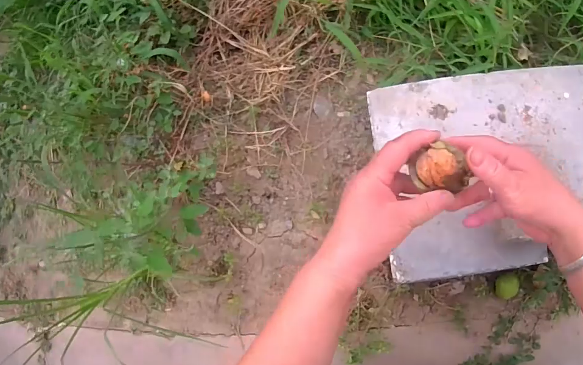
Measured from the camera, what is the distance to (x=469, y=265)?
0.41 m

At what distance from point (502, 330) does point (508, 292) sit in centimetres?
7.1

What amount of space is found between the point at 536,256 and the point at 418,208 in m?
0.23

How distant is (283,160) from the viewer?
0.72 m

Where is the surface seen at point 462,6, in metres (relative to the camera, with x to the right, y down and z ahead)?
(0.267, -0.290, 0.509)

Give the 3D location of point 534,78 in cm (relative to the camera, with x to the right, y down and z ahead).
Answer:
(32.5, -14.9, 41.6)

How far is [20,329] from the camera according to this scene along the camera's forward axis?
2.806 ft

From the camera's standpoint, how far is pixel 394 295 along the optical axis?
61.3cm

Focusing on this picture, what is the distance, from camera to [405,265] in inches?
16.88

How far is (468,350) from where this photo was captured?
1.805ft

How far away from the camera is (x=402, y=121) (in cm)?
46.4

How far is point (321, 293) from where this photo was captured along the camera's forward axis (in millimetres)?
272

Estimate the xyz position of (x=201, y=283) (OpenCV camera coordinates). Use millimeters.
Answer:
(-179, 196, 706)

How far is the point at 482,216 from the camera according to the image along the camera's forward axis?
1.031 ft

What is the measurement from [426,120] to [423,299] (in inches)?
12.56

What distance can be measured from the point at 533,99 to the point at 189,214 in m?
0.53
